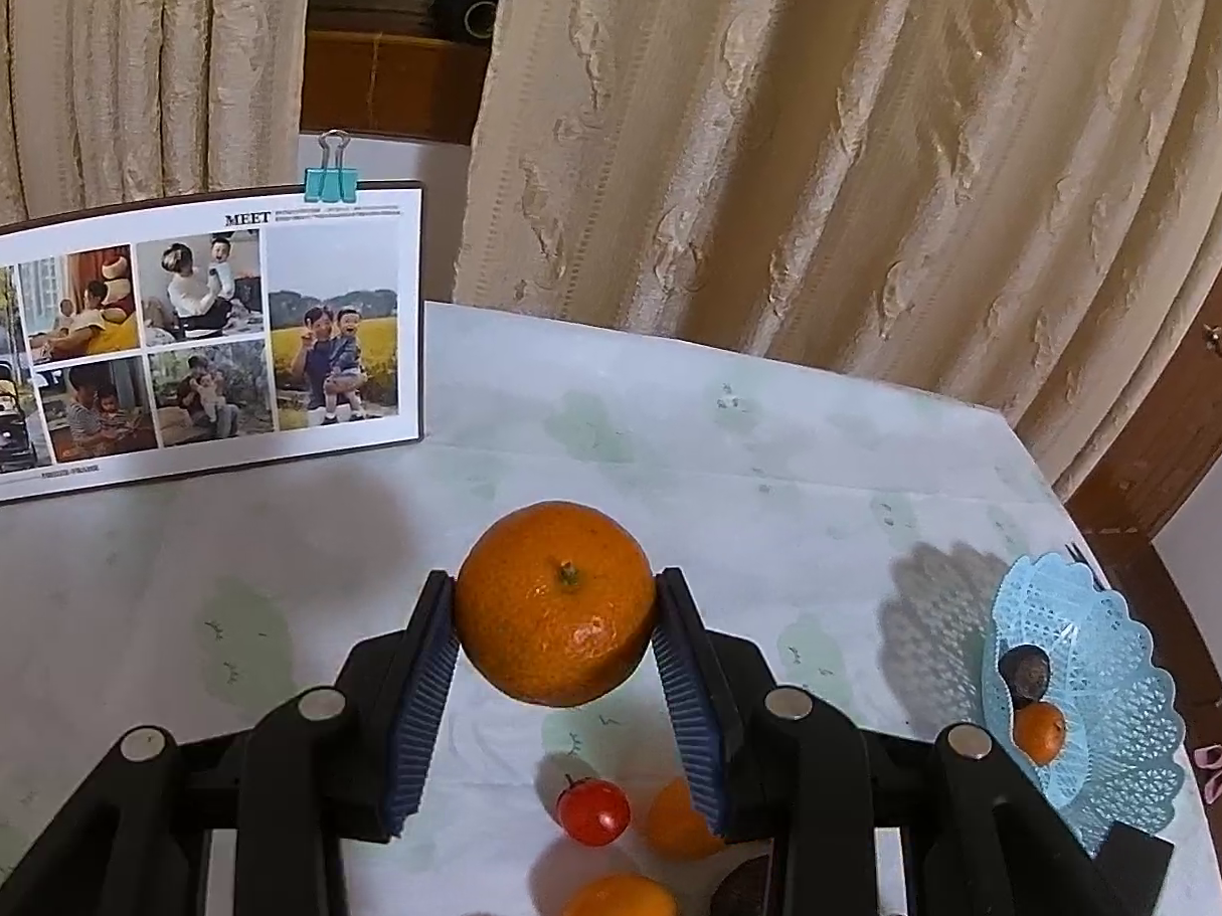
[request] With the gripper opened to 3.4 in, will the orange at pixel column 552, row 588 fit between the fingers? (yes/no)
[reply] Yes.
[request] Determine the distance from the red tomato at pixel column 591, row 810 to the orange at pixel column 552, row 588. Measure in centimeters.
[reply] 14.5
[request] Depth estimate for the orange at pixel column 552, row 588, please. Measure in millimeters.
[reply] 107
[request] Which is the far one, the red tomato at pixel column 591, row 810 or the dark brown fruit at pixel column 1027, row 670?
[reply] dark brown fruit
